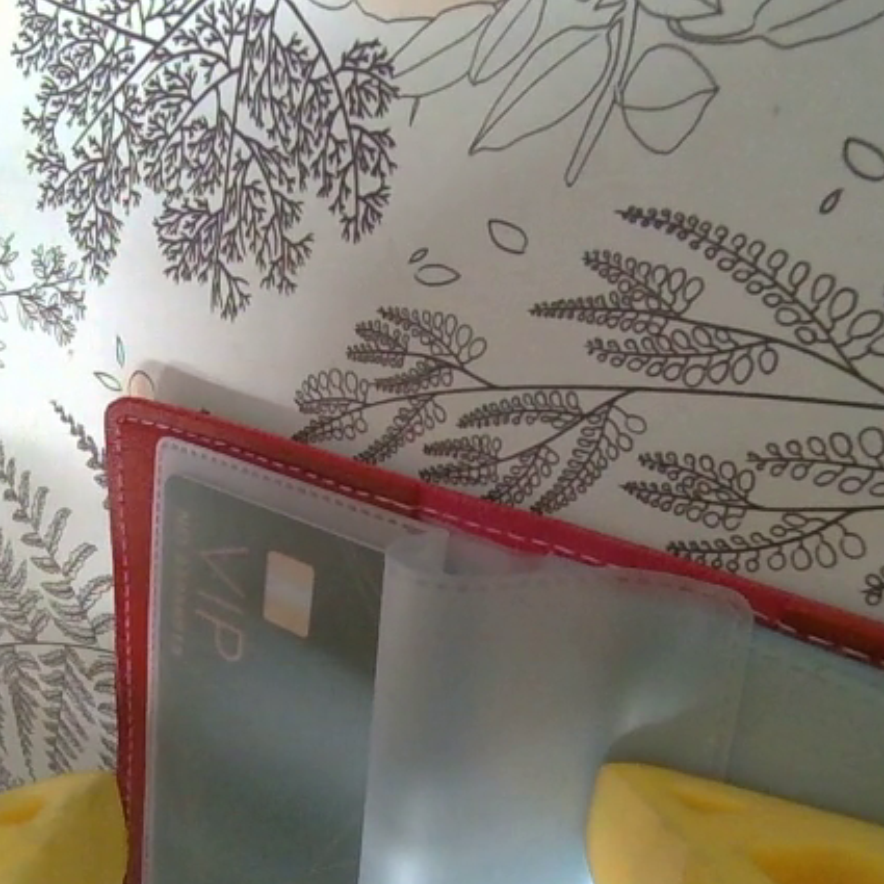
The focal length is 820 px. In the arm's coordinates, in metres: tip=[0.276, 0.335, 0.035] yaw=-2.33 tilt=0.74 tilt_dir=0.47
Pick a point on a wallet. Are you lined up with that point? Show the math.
Wallet: at (383, 672)
Spot straight below the gripper: (422, 761)
Gap right in the image ≈ -0.007 m
Gap up in the image ≈ 0.010 m
Image right, in the arm's axes = (cos(yaw), sin(yaw)) = (cos(-2.33), sin(-2.33)) = (-0.688, -0.725)
Image up, in the arm's axes = (-sin(yaw), cos(yaw)) = (0.725, -0.688)
Move = gap right * image right + gap up * image up = -0.007 * (-0.688, -0.725) + 0.010 * (0.725, -0.688) = (0.012, -0.002) m
New position = tip + move = (0.276, 0.335) + (0.012, -0.002) = (0.288, 0.333) m
Length of the move = sqrt(0.012^2 + (-0.002)^2) = 0.012 m
Lined up (within 0.02 m)? 0.012 < 0.02, so yes
